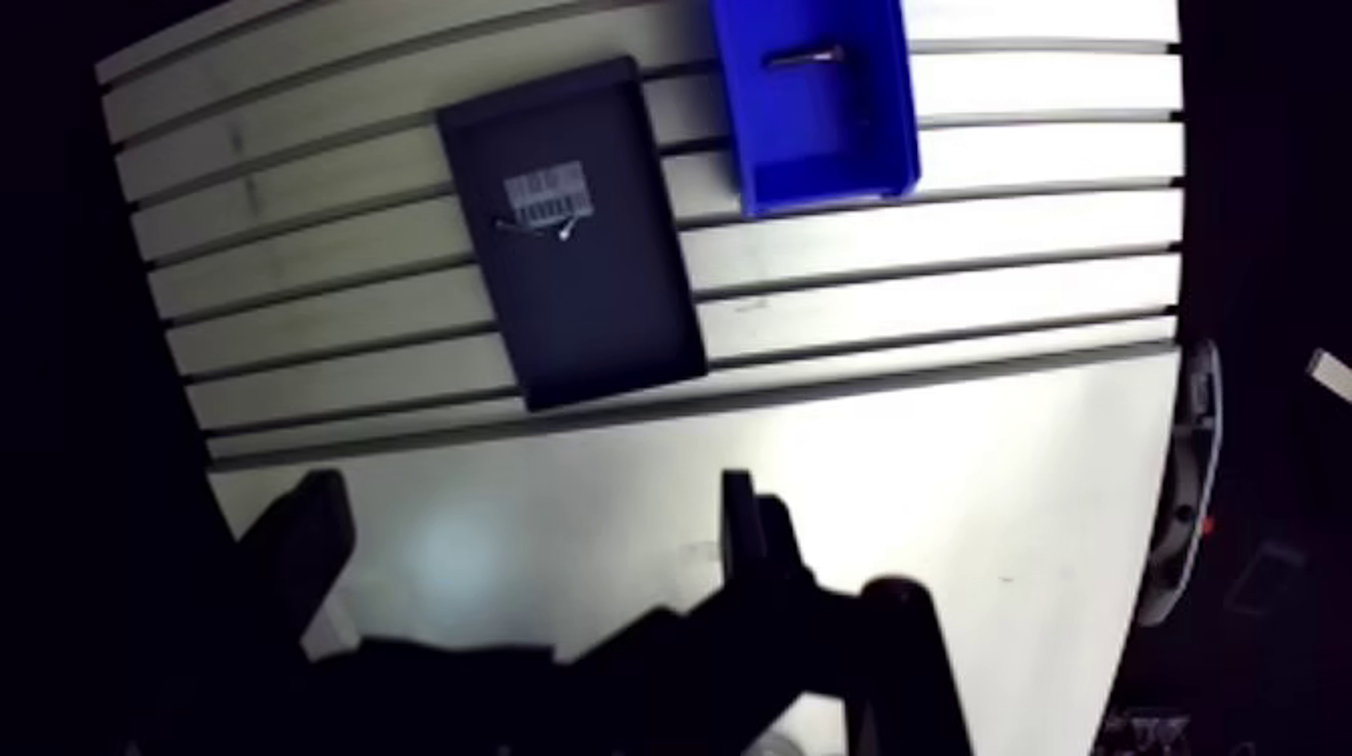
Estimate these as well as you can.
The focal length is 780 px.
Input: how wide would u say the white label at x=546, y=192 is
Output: Somewhere near 4.8 centimeters.
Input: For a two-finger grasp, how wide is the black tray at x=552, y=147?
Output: 12.7 centimeters, roughly.
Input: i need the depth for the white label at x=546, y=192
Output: It's roughly 47.6 centimeters from the lens.
